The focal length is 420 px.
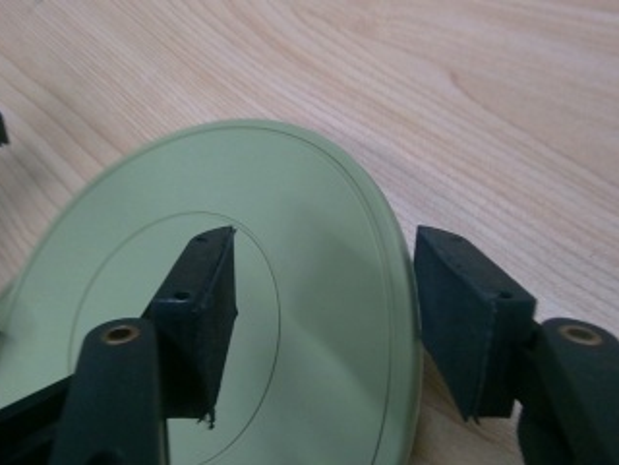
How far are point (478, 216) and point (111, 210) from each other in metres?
0.134

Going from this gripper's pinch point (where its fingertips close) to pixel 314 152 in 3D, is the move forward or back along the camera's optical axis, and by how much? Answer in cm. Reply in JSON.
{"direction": "forward", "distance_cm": 1.8}

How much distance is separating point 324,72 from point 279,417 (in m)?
0.136

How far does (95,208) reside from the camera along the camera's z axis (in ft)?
0.538

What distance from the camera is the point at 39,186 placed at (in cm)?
20.2

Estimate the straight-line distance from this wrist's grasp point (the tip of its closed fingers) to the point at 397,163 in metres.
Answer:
0.057

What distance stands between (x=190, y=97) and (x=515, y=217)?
146mm

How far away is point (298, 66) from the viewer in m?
0.181

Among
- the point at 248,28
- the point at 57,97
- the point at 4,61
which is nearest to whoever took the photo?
the point at 248,28

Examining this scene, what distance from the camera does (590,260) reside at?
12.3 centimetres

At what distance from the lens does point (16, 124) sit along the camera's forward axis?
0.226 m

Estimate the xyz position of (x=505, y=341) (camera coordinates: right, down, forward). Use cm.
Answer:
(3.3, 1.8, 7.1)

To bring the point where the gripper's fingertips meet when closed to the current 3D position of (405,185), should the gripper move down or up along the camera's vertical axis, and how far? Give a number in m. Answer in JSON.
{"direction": "up", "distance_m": 0.023}

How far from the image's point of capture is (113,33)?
0.229m

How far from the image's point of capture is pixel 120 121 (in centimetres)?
20.1

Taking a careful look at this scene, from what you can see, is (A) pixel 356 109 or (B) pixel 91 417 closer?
(B) pixel 91 417

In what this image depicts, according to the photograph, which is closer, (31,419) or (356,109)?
(31,419)

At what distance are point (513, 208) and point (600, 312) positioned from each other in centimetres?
3.7

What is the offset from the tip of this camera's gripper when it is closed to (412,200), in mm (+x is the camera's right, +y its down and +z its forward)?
(32, -17, 32)

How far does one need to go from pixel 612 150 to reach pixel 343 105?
9.0 centimetres

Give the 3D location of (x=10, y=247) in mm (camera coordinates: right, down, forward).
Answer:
(-143, 7, 193)

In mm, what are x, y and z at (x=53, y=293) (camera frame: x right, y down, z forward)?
(-98, 23, 156)

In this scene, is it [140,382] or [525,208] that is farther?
[525,208]

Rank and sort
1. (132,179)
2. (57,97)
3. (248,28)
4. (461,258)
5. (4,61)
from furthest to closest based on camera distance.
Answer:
(4,61) → (57,97) → (248,28) → (132,179) → (461,258)

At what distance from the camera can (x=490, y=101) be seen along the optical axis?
0.149 metres

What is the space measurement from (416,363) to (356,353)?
1.3 cm

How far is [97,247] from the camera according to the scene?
15.7cm
